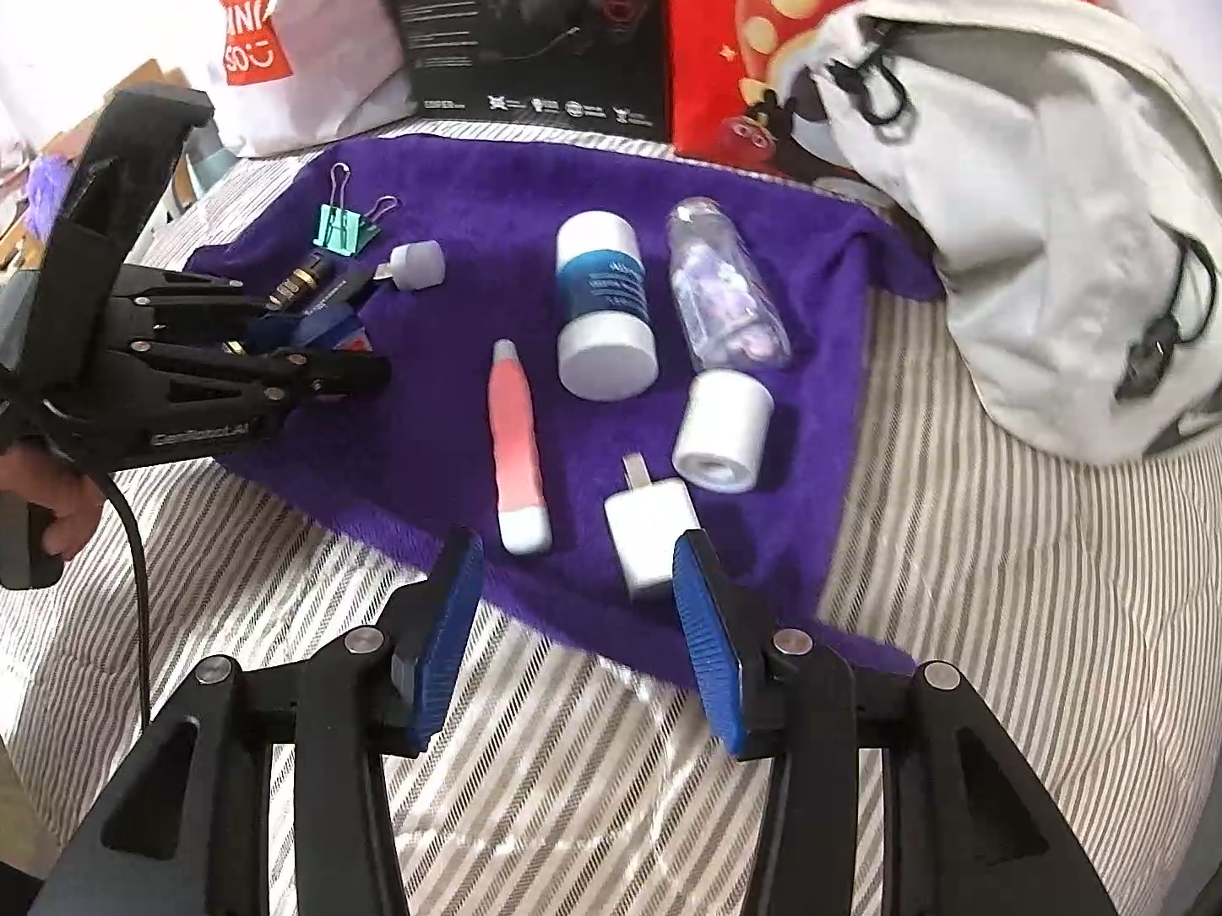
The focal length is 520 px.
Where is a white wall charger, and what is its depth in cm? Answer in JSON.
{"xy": [649, 532], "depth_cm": 14.7}
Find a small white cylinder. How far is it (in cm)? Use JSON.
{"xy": [720, 430], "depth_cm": 16.1}
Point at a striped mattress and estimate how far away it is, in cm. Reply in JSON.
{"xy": [611, 764], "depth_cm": 13.7}
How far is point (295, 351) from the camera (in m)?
0.175
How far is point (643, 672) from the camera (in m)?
0.127
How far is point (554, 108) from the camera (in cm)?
32.0
